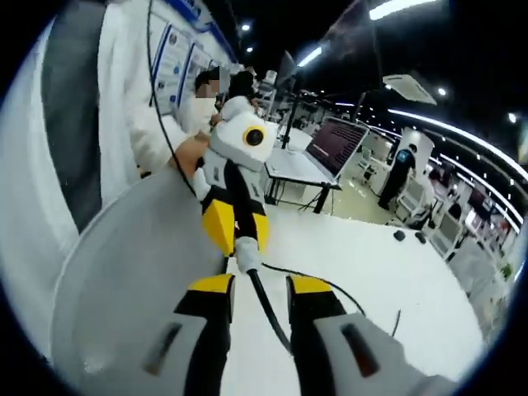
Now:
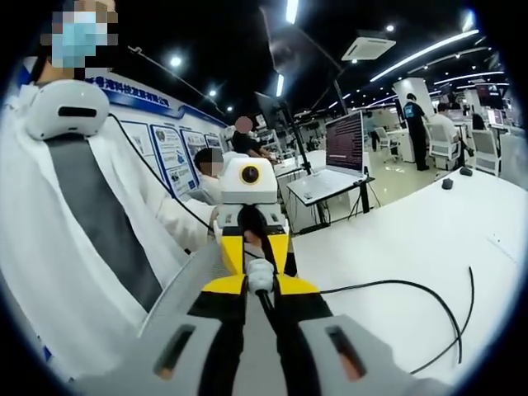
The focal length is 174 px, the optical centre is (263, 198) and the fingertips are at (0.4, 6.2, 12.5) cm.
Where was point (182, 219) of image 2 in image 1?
[150, 134]
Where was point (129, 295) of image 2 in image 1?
[65, 208]
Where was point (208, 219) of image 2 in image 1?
[176, 147]
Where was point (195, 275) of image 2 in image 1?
[140, 202]
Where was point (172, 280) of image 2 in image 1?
[115, 200]
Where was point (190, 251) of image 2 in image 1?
[144, 171]
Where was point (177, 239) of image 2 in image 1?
[135, 153]
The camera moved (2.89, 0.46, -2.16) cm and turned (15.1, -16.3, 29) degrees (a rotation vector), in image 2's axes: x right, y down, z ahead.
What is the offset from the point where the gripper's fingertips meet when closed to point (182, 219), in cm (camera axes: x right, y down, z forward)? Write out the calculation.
In image 1: (150, 134)
Lens distortion: too large to triangulate
Estimated depth: about 30.9 cm
Right of the camera: about -15.7 cm
Down from the camera: about 3.9 cm
From the fingertips = (right, down, depth) - fingertips = (-15.7, 3.9, 30.9) - (0.4, 6.2, 12.5) = (-16.1, -2.3, 18.4) cm
Between the fingers? no
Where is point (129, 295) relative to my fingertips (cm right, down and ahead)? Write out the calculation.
In image 1: (65, 208)
Lens distortion: too large to triangulate
Estimated depth: about 13.3 cm
Right of the camera: about -15.8 cm
Down from the camera: about 11.4 cm
From the fingertips = (right, down, depth) - fingertips = (-15.8, 11.4, 13.3) - (0.4, 6.2, 12.5) = (-16.2, 5.2, 0.8) cm
Between the fingers? no
